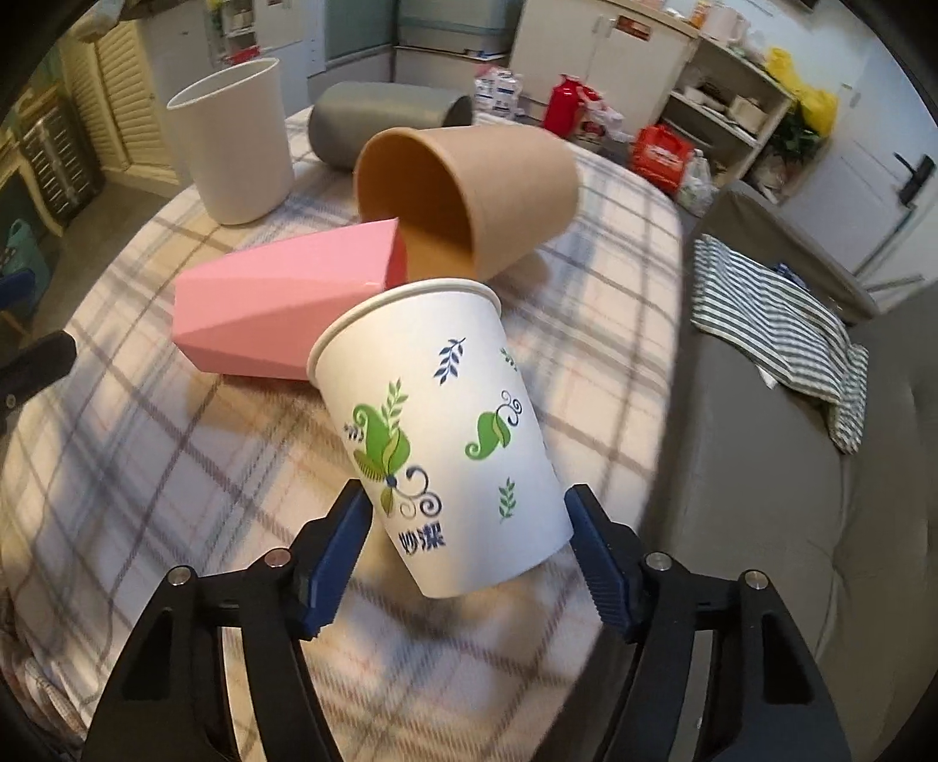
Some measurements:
in this photo, which way does the checked cloth seen at column 258, row 464 have to slide to end up at the paper cup seen at column 415, row 374: right or left? right
Along the camera's depth axis, is the checked cloth seen at column 258, row 464 closer or farther than the paper cup seen at column 415, row 374? farther
Is the width of the paper cup seen at column 415, row 374 smaller than 0.1 m? Return a boolean. true
